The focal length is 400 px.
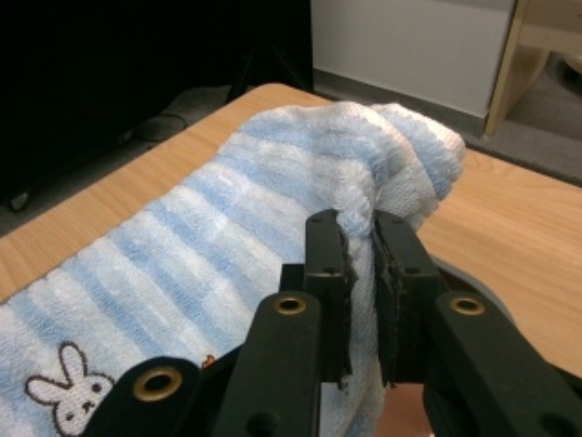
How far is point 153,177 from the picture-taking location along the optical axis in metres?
0.40

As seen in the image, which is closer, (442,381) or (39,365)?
(442,381)

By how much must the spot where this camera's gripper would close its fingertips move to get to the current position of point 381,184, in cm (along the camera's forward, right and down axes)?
(1.4, 1.2, -1.7)

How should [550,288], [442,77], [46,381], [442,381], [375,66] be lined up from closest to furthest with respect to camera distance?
[442,381] → [46,381] → [550,288] → [442,77] → [375,66]

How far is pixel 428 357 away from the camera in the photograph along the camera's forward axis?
73 mm

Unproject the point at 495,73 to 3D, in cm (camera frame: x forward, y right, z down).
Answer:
(117.2, 63.3, -44.7)

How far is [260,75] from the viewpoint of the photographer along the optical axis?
1421 mm

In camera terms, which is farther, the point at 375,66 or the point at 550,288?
the point at 375,66

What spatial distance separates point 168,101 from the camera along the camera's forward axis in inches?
56.70

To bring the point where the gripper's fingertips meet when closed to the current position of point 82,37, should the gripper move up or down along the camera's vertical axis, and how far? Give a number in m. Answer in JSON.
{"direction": "up", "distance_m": 0.512}

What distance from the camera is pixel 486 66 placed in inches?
46.00

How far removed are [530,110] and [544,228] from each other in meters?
1.36

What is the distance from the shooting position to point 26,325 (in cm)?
11.1

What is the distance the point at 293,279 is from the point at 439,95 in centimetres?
140.9

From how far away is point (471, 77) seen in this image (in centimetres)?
121.9

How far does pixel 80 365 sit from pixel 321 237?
0.07 meters

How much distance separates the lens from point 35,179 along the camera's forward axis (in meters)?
1.27

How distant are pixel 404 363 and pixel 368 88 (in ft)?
4.94

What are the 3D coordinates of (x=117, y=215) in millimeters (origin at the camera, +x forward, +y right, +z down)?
(362, -153, -2)

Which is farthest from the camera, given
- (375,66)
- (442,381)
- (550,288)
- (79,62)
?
(375,66)

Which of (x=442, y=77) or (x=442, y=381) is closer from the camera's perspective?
(x=442, y=381)

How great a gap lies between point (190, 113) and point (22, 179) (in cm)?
58.0

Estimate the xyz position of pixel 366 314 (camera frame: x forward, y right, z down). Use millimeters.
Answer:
(88, 17, 21)

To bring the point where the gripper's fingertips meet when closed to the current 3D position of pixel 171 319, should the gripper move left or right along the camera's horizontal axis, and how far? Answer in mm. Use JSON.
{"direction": "left", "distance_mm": 52}

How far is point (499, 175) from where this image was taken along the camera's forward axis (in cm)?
33.6

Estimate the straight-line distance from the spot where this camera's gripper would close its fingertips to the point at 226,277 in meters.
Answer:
0.04
